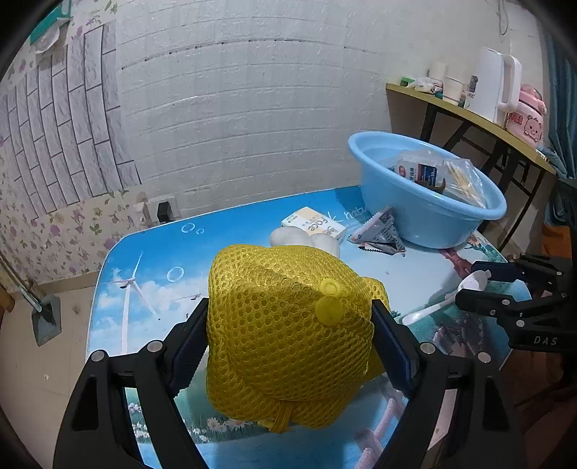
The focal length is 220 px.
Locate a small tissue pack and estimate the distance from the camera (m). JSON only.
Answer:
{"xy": [313, 226], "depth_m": 0.250}

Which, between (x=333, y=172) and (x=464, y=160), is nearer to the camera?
(x=464, y=160)

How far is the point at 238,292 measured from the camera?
0.289ft

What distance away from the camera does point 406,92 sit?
542 millimetres

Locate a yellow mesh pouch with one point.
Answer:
[288,335]

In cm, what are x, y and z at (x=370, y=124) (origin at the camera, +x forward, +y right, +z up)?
(71.8, 30.9, 44.3)

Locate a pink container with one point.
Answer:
(527, 119)

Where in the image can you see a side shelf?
(469, 112)

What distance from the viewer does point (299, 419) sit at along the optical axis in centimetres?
8.0

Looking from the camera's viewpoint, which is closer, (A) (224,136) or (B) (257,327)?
(B) (257,327)

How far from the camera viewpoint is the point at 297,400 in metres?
0.079

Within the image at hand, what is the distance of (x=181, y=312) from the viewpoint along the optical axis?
0.618 ft

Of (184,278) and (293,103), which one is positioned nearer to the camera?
(184,278)

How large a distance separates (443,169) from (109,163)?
2.804 feet

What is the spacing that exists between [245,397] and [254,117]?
69.3 centimetres

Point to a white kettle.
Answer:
(494,83)

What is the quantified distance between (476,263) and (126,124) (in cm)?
82.9

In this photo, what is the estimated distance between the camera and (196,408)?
12.3 cm

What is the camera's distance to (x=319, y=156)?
76.0 cm

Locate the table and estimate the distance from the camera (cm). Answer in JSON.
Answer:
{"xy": [151, 274], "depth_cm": 22.1}

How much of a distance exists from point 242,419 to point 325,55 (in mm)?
797

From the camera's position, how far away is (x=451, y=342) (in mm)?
159

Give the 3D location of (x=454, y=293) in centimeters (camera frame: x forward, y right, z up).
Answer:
(20.0, 19.1, -6.1)
